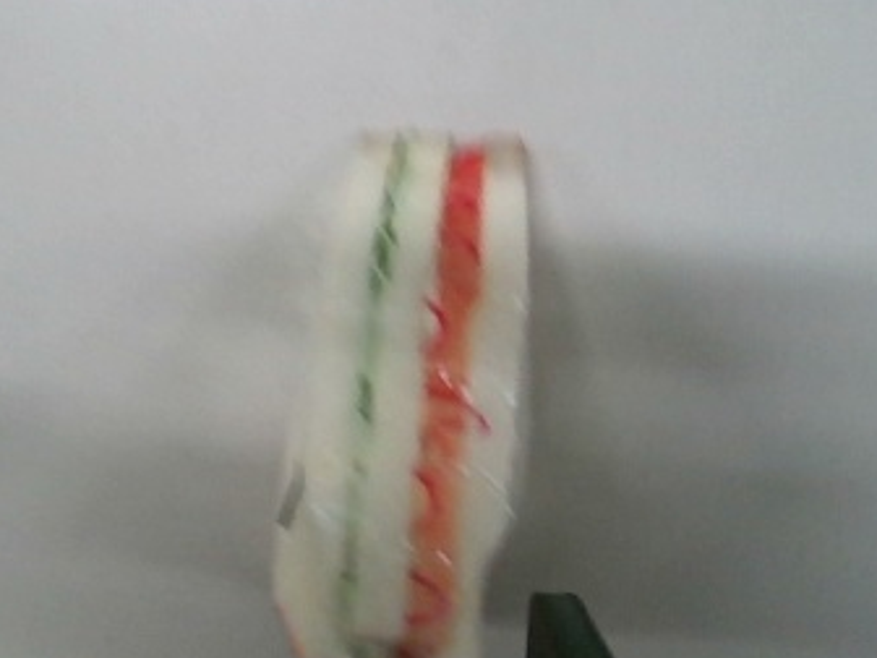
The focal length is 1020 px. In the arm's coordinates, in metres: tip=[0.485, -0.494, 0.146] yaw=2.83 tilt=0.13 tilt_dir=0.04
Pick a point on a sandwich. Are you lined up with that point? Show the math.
Sandwich: at (411, 413)
Spot straight below the gripper: (297, 440)
Offset right in the image: about 0.026 m
Offset up in the image: about 0.007 m
Image right, in the arm's axes = (cos(yaw), sin(yaw)) = (cos(2.83), sin(2.83)) = (-0.952, 0.307)
Image up, in the arm's axes = (-sin(yaw), cos(yaw)) = (-0.307, -0.952)
Move = offset right * image right + offset up * image up = 0.026 * (-0.952, 0.307) + 0.007 * (-0.307, -0.952) = (-0.027, 0.001) m
Goal = tip + move = (0.485, -0.494) + (-0.027, 0.001) = (0.458, -0.493) m
Distance to move = sqrt((-0.027)^2 + 0.001^2) = 0.027 m
Lined up (within 0.02 m)? 0.027 >= 0.02, so no
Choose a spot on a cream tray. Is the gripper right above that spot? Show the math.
Cream tray: at (45, 165)
Spot straight below the gripper: (297, 440)
Offset right in the image: about -0.084 m
Offset up in the image: about 0.057 m
Image right, in the arm's axes = (cos(yaw), sin(yaw)) = (cos(2.83), sin(2.83)) = (-0.952, 0.307)
Image up, in the arm's axes = (-sin(yaw), cos(yaw)) = (-0.307, -0.952)
Move = offset right * image right + offset up * image up = -0.084 * (-0.952, 0.307) + 0.057 * (-0.307, -0.952) = (0.062, -0.080) m
Goal = tip + move = (0.485, -0.494) + (0.062, -0.080) = (0.547, -0.574) m
Distance to move = sqrt(0.062^2 + (-0.080)^2) = 0.101 m
Lined up (within 0.02 m)? 0.101 >= 0.02, so no
